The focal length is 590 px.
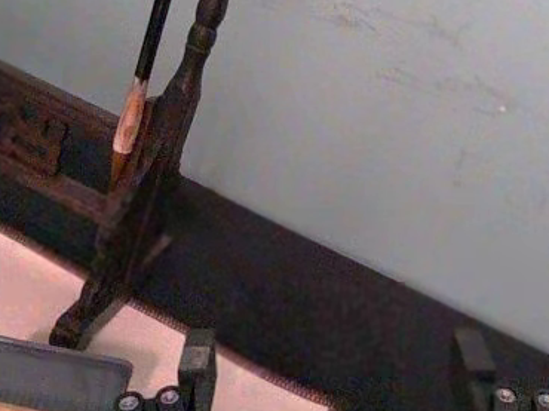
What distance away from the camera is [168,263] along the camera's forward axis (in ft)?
1.255

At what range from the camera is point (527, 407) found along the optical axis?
0.138m

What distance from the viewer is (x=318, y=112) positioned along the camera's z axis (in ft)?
1.398

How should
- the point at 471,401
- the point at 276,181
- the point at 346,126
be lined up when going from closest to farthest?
1. the point at 471,401
2. the point at 346,126
3. the point at 276,181

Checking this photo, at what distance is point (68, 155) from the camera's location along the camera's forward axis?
0.315 meters

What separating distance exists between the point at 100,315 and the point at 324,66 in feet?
0.736

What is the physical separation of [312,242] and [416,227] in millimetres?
81

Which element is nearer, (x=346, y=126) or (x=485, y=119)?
(x=485, y=119)

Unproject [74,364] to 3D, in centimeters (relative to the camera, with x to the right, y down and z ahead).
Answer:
(-7.7, 6.1, 23.4)

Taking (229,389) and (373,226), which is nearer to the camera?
(229,389)

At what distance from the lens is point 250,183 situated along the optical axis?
468 mm

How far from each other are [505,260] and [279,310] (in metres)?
0.175

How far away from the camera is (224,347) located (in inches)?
13.20

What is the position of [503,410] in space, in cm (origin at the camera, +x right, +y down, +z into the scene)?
(5.3, 4.7, 13.5)

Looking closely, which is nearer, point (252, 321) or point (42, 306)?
point (42, 306)

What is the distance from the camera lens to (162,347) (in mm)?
321

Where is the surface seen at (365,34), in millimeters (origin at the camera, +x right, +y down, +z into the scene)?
(63, -118, 392)

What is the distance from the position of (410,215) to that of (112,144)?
236 millimetres

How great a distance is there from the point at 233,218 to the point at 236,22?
146mm

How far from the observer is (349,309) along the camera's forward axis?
0.404 metres

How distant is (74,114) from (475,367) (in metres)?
0.226

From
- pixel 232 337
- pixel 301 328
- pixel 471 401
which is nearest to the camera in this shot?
pixel 471 401

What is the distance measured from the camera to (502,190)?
0.407 metres
